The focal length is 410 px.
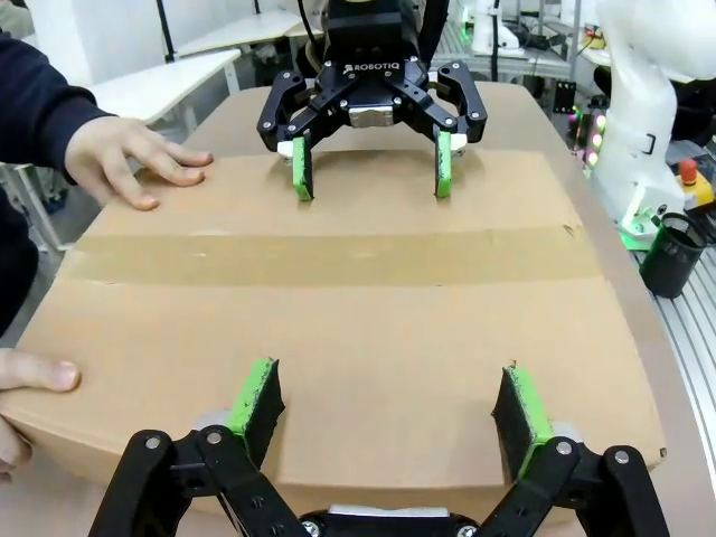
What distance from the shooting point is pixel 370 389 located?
163mm

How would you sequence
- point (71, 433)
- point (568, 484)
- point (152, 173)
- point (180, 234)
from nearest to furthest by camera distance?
point (568, 484), point (71, 433), point (180, 234), point (152, 173)

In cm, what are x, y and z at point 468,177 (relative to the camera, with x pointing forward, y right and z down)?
(27.2, 7.6, -6.8)

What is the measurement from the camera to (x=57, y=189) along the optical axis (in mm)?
2111

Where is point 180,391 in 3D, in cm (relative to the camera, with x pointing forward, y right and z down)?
(16.6, -8.0, 5.3)

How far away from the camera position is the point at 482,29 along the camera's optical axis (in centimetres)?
131.9

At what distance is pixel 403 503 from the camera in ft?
0.461

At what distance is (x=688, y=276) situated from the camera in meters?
0.461

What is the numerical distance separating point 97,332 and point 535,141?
0.572 meters

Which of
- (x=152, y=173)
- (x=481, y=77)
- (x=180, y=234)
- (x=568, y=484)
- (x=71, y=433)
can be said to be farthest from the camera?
(x=481, y=77)

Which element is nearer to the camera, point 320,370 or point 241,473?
point 241,473

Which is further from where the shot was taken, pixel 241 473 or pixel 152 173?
pixel 152 173

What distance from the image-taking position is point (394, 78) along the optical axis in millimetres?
260

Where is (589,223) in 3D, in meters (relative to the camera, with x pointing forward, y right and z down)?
(0.393, 0.251, -0.056)

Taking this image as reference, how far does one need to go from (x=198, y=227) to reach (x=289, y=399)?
14.8cm

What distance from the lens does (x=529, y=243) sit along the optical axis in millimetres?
218

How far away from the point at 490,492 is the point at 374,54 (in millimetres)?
275

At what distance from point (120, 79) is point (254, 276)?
1433 mm

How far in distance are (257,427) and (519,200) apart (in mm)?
210

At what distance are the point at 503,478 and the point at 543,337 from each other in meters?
0.070

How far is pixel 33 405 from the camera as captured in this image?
15.7 cm

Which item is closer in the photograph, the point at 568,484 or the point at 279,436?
the point at 568,484

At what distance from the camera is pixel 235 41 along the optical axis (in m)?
1.431
